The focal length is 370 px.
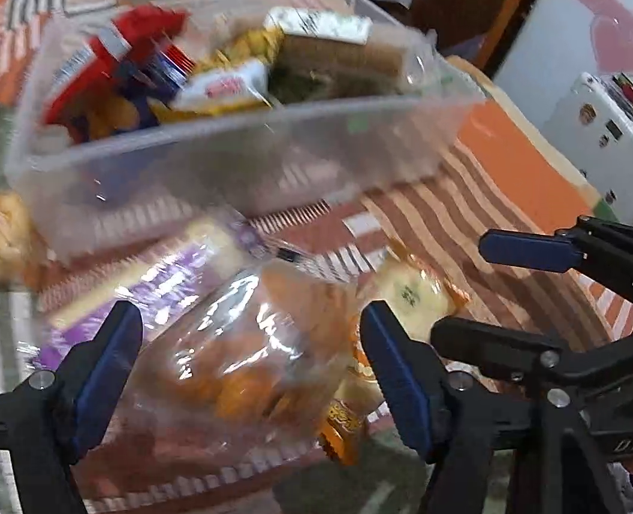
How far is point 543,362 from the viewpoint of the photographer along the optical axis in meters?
0.100

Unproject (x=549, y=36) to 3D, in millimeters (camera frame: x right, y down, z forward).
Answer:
(839, -690, 902)

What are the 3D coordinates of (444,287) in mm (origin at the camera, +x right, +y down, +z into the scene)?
(63, 16, 172)

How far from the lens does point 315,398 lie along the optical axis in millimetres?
121

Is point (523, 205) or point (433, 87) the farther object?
point (523, 205)

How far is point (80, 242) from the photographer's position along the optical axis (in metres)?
0.157

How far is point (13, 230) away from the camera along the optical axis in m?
0.141

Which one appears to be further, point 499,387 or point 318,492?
point 499,387

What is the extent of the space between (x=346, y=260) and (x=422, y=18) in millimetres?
2290

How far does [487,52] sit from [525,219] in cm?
120.5

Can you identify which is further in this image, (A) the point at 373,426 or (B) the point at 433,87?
(B) the point at 433,87

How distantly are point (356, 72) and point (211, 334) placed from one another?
15.6cm

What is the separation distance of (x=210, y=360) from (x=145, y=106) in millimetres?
143

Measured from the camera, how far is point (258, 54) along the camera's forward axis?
6.59 inches

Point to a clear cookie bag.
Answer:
(247, 363)

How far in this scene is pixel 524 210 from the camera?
0.251 metres

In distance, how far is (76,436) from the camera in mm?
58

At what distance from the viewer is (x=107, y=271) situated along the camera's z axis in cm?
16.5
